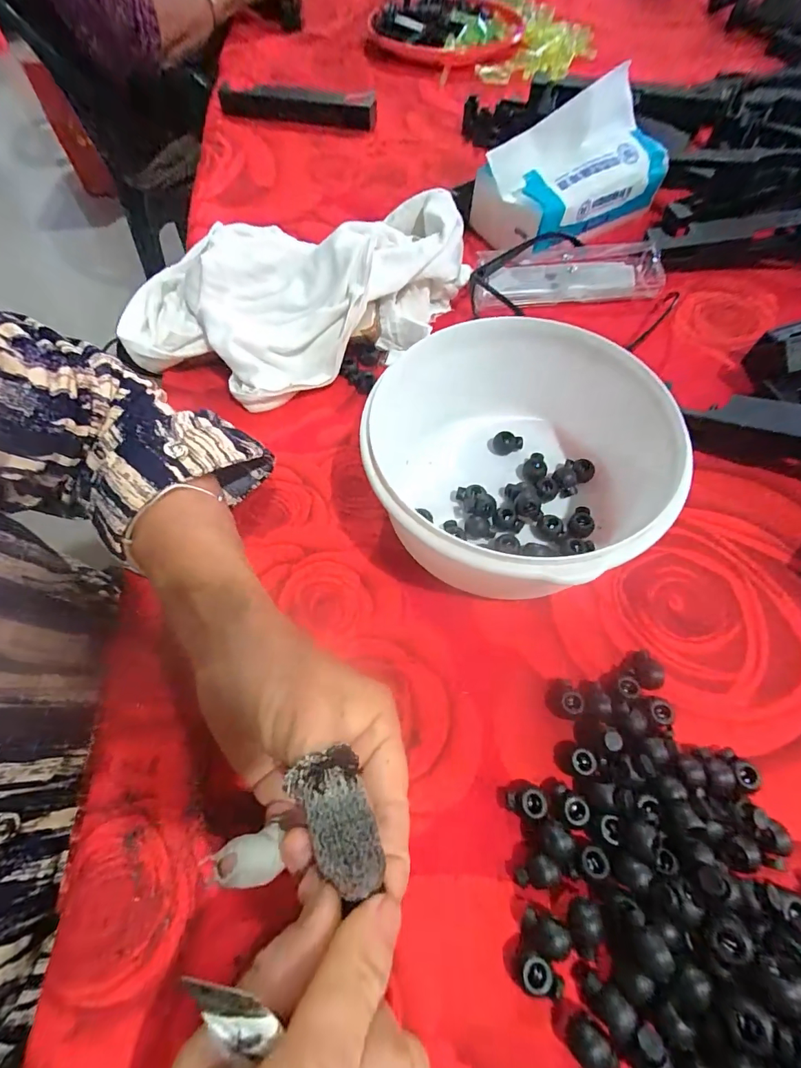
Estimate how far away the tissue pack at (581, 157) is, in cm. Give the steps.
Endpoints: (479, 237), (641, 131)
True size ≈ 17.9 cm
Size in the image = sqrt((641 - 479)^2 + (237 - 131)^2) = 194 px
Focal length ≈ 440 px
Depth = focal length * true size / size in the image = 440 * 17.9 / 194 = 40.6 cm
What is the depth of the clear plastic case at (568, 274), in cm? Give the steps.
Endpoints: (472, 294), (665, 273)
True size ≈ 17.0 cm
Size in the image = sqrt((665 - 472)^2 + (294 - 273)^2) = 194 px
Depth = focal length * true size / size in the image = 440 * 17.0 / 194 = 38.6 cm
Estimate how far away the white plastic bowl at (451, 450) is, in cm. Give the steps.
Endpoints: (360, 458), (692, 458)
True size ≈ 19.6 cm
Size in the image = 692 - 360 = 332 px
Depth = focal length * true size / size in the image = 440 * 19.6 / 332 = 26.0 cm
